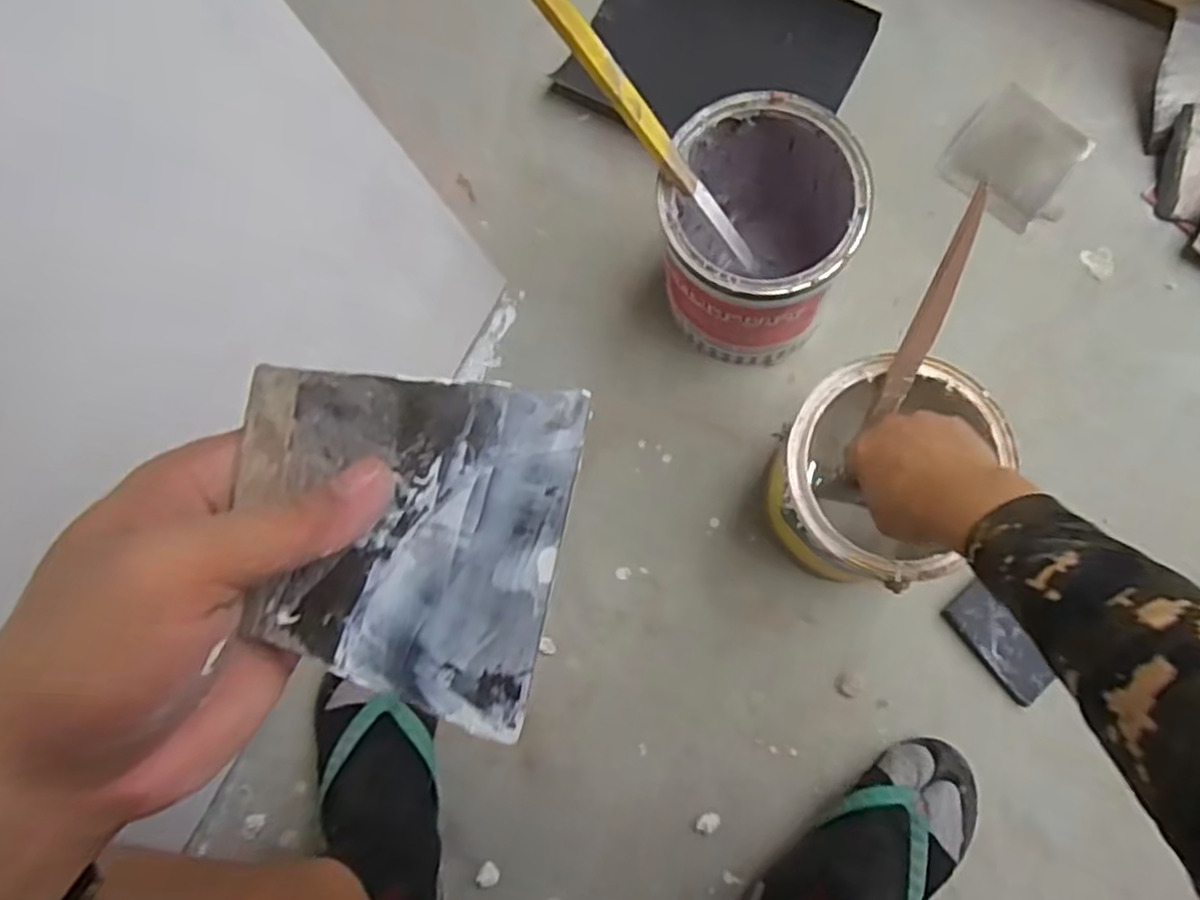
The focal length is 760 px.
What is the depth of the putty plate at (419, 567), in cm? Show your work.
Opposite edges: (485, 382), (488, 741)
Real size ≈ 11.1 cm
Size in pixels = √((488 - 485)² + (741 - 382)²) = 359 px
Distance = focal length · real size / size in pixels = 760 · 11.1 / 359 = 23.5 cm
